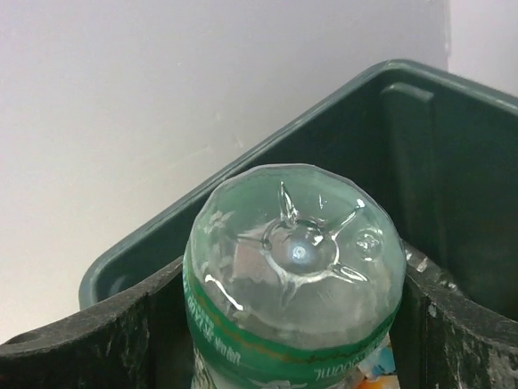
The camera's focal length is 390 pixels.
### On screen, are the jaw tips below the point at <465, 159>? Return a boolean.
True.

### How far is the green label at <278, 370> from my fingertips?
Looks like 56mm.

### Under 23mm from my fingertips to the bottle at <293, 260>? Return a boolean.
false

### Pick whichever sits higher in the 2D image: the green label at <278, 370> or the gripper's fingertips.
In the 2D image, the gripper's fingertips appear higher than the green label at <278, 370>.

